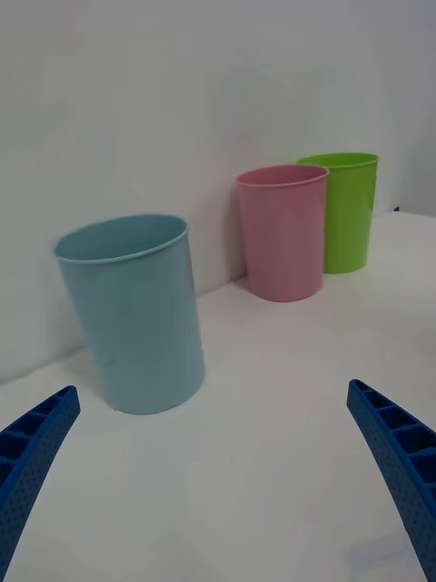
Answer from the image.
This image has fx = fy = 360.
Prompt: Estimate depth: the light blue bin @ (134, 314). (in cm) Digits only.
Response: 39.5

Prompt: Would you say pixel (125, 9) sits under 100 cm away from the camera?
Response: Yes

Prompt: farther from camera: pixel (197, 485) than pixel (250, 205)?
Response: No

Prompt: So how far away from us is pixel (267, 417) in this picture in cm? Digits only.
Response: 44.2

Prompt: Quick one: depth of pixel (218, 122) in cm? Digits only.
Response: 63.1

